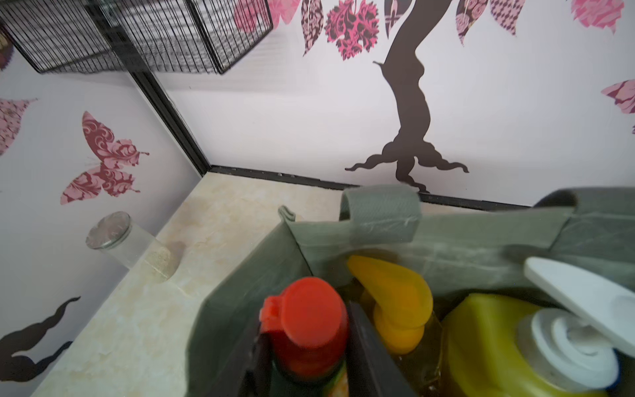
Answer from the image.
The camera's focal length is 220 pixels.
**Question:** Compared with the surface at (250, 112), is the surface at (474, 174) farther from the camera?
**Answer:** No

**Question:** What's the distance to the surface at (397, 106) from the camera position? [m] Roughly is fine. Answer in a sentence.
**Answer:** The surface at (397, 106) lies at roughly 0.41 meters from the camera.

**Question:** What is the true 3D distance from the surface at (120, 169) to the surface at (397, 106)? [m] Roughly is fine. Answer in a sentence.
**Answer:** The direct distance between the surface at (120, 169) and the surface at (397, 106) works out to 0.61 meters.

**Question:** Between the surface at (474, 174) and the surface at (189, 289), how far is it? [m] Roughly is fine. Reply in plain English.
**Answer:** Straight-line distance, the surface at (189, 289) to the surface at (474, 174): 0.62 meters.

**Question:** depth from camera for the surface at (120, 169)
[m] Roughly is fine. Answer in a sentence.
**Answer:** From the lens, the surface at (120, 169) is about 0.51 meters away.

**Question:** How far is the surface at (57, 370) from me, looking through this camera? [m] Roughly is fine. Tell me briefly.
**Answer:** The depth at the surface at (57, 370) is 0.39 meters.

